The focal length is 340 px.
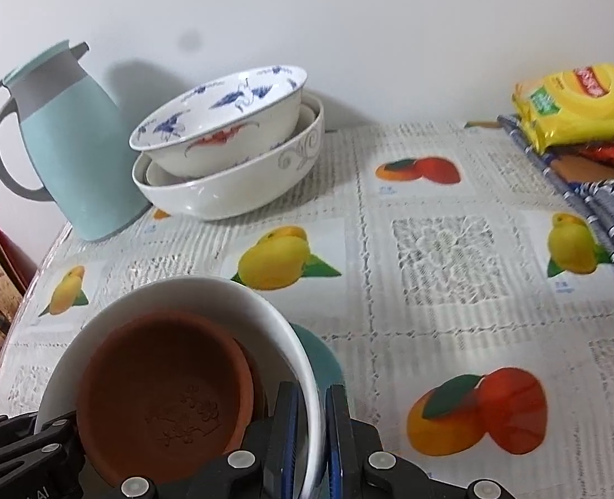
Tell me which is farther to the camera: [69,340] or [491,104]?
[491,104]

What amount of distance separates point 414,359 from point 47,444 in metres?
0.19

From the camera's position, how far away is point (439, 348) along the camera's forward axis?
190 mm

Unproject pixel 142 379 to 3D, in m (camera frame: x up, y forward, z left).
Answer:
(-0.052, 0.123, 0.069)

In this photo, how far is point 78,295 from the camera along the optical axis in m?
0.30

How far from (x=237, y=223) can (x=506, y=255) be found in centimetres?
23.4

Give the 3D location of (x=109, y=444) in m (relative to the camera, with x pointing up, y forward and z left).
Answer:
(-0.070, 0.097, 0.076)

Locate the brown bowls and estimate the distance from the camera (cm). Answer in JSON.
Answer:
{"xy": [165, 383], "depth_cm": 12.7}

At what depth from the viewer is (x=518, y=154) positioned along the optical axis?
1.066ft

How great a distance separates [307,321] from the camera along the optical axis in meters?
0.22

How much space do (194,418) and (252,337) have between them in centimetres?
4.2

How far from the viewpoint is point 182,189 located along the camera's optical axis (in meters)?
0.26

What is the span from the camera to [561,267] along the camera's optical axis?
211 mm

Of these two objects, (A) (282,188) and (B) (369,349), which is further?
(A) (282,188)

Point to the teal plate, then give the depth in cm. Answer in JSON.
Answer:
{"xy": [324, 367], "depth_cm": 15.4}

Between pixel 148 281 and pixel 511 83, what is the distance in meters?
0.49

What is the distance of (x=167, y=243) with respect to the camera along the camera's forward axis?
32.1 cm

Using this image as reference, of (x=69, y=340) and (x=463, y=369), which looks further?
(x=69, y=340)

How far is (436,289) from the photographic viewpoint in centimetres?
22.0
